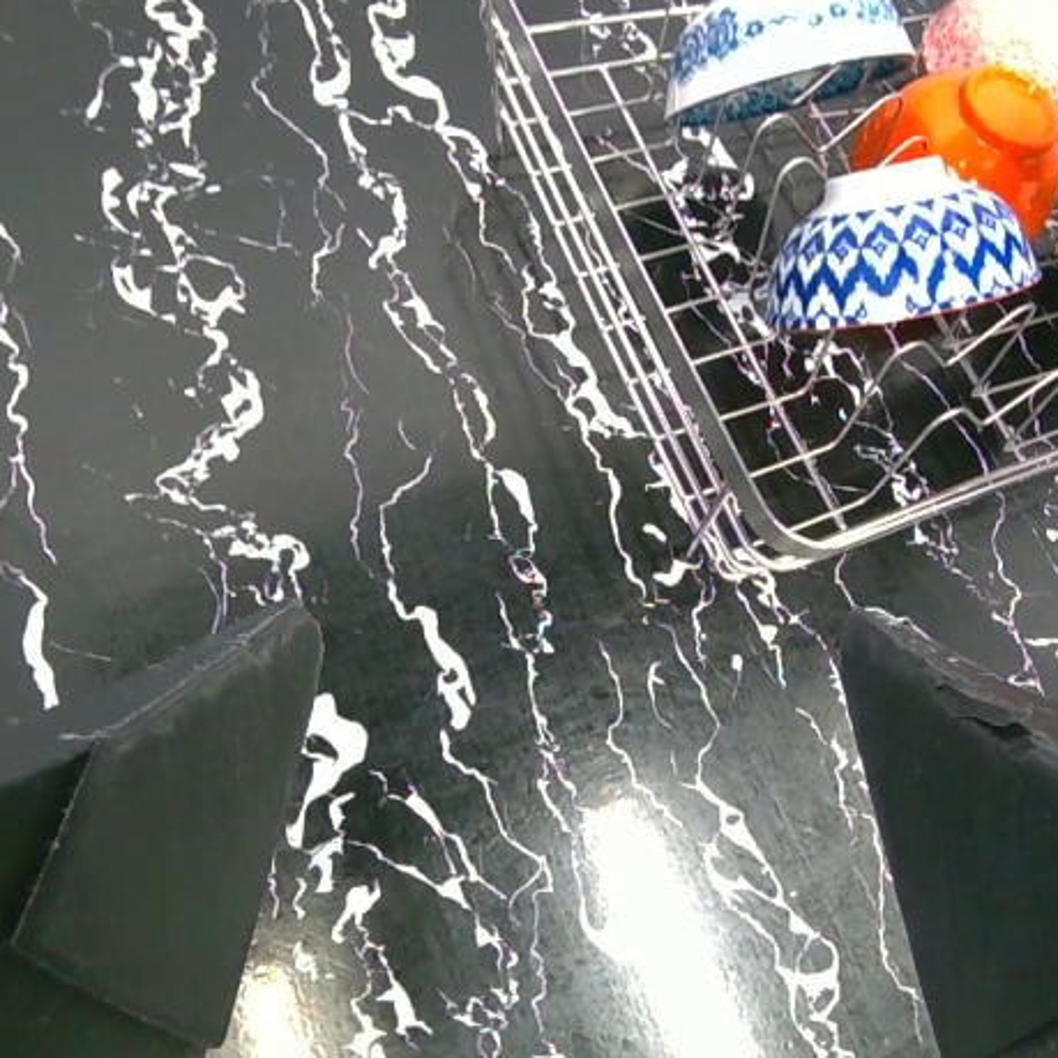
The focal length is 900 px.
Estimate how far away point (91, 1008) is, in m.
0.083
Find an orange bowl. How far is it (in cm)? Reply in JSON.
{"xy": [992, 123], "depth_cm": 38.8}
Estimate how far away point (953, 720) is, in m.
0.103
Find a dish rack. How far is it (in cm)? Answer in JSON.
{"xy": [803, 448], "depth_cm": 44.1}
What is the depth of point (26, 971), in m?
0.074
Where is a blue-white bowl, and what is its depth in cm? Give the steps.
Location: (904, 240)
Opposite edges: (774, 268), (1017, 218)
Size in the image = √((1017 − 774)² + (268 − 218)²) = 248 px
True size ≈ 9.8 cm
Depth = focal length × true size / size in the image = 900 × 9.8 / 248 = 35.6 cm
